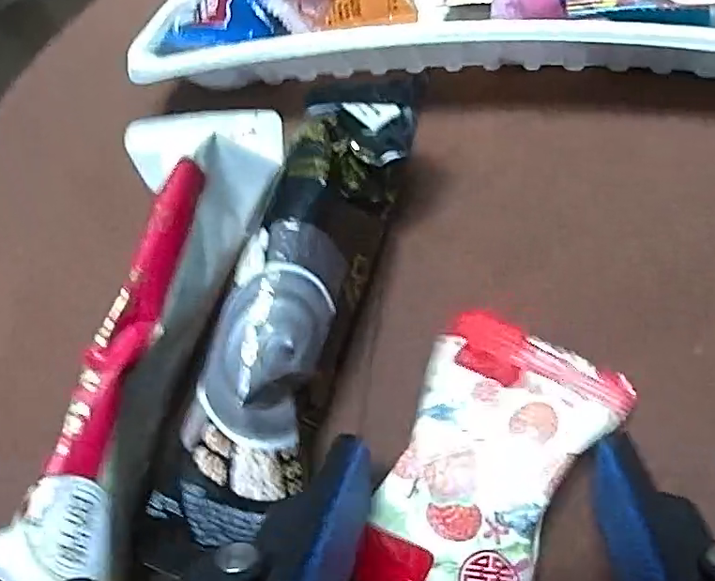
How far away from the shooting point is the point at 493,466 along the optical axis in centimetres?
11.7

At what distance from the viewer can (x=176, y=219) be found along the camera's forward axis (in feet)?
0.443

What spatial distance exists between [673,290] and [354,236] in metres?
0.086

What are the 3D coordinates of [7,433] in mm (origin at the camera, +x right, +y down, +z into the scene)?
(-142, 53, 193)

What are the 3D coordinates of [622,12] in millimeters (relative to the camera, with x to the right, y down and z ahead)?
(80, -91, 154)

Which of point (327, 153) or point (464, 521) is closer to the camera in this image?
point (464, 521)

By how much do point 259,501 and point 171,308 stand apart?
0.050m

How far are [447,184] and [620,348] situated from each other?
0.076 meters

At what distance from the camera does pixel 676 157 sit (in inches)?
6.13

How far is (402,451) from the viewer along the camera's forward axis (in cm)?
14.0

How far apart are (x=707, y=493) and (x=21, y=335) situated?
251 millimetres

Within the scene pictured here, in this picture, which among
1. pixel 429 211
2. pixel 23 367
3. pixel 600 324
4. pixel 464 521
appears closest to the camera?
pixel 464 521

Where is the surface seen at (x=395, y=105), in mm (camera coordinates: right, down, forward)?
(9, -50, 150)

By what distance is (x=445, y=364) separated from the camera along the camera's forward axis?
13.4 cm

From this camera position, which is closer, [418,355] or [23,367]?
[418,355]

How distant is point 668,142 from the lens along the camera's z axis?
0.160 m

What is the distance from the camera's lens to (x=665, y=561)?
0.228 ft

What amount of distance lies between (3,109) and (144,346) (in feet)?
1.160

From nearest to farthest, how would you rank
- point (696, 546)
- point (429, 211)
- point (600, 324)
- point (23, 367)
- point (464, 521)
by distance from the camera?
point (696, 546)
point (464, 521)
point (600, 324)
point (429, 211)
point (23, 367)

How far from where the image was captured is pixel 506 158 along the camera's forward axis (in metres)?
0.176

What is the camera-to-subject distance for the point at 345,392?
0.153m

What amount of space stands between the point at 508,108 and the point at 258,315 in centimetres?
11.7

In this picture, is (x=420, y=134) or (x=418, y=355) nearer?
(x=418, y=355)
